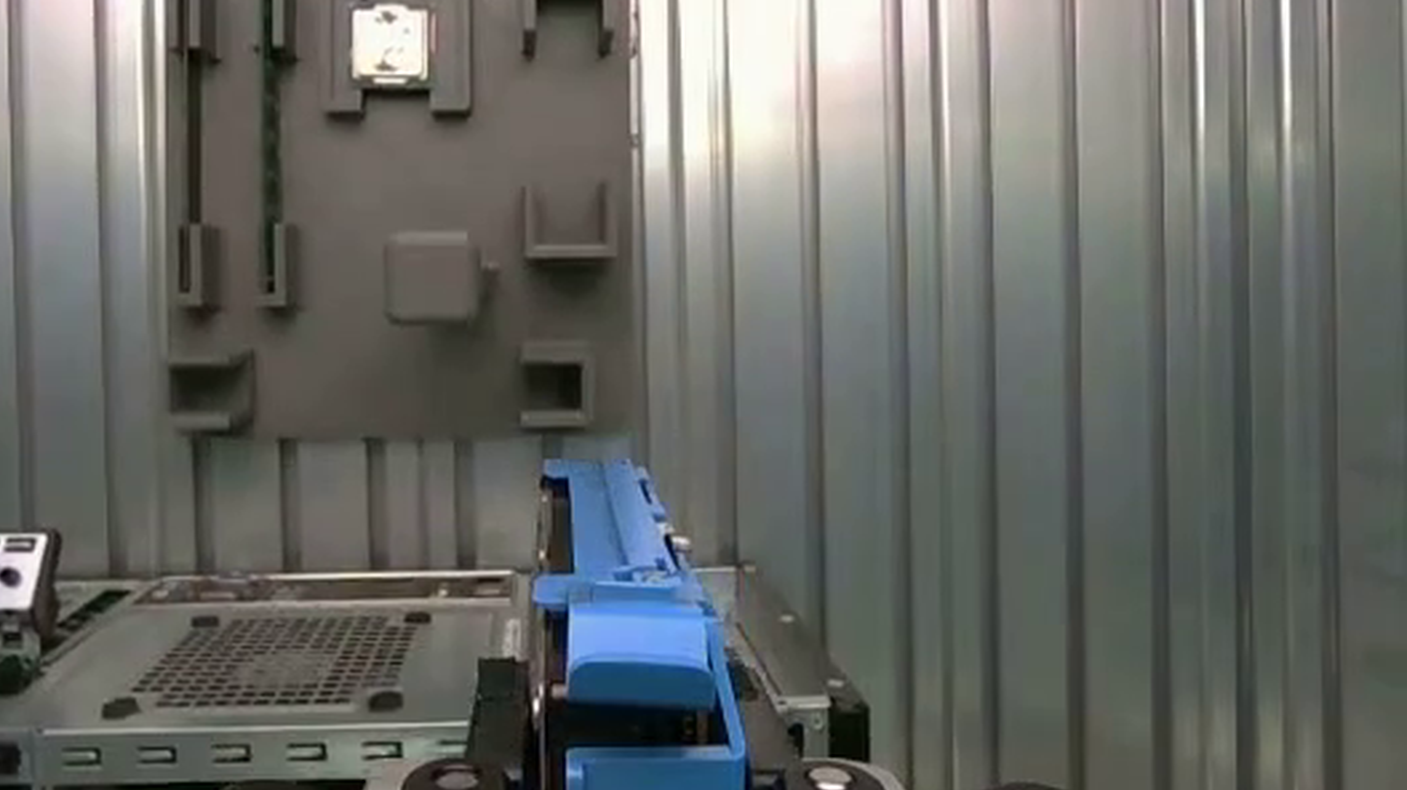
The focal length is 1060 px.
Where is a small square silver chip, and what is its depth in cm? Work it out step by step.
Position in the image: (388, 33)
Edge pixels: (392, 4), (392, 84)
Apparent size = 84 - 4 = 80 px
Actual size ≈ 3.5 cm
Depth = focal length · actual size / apparent size = 1060 · 3.5 / 80 = 46.4 cm
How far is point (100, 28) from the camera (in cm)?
47.9
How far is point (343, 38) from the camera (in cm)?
46.1
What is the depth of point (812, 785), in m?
0.11
